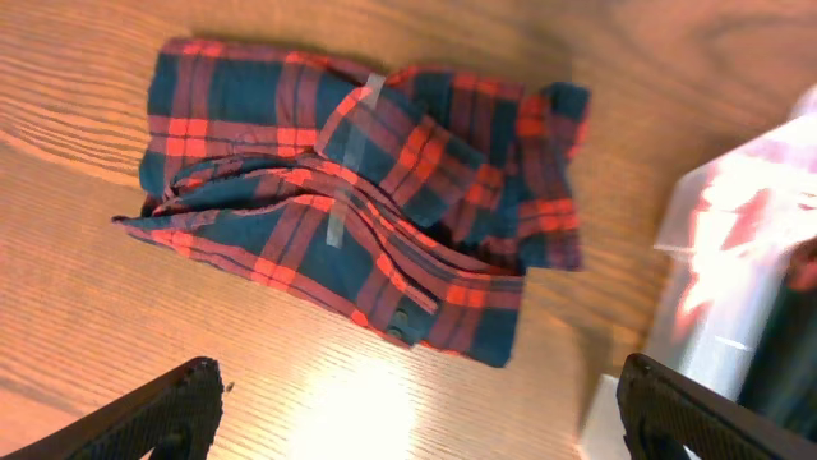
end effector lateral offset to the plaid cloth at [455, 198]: Right: 1.1 in
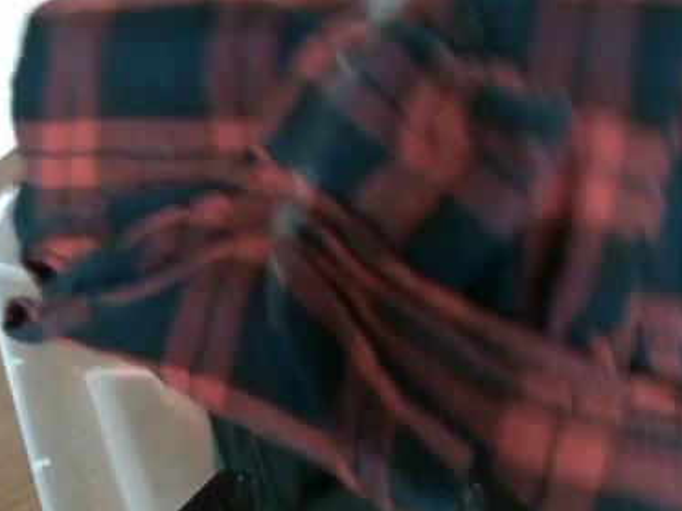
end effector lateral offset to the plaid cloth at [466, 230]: Right: 1.5 in
